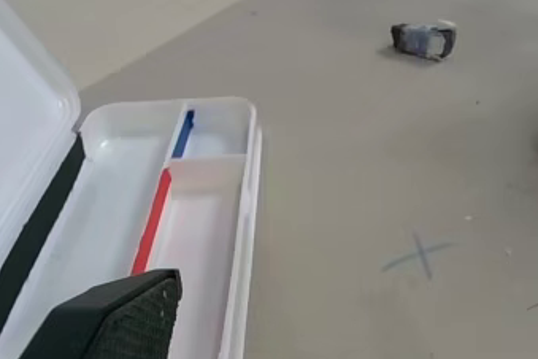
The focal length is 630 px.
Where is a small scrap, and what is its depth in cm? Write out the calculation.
Location: (424, 40)
Endpoints: (394, 40), (454, 40)
Apparent span = 454 - 394 = 60 px
True span: about 4.1 cm
Depth = focal length * true span / apparent span = 630 * 4.1 / 60 = 43.0 cm
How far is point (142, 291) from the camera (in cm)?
9.1
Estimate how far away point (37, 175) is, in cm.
28.3
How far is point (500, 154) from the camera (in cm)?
31.9
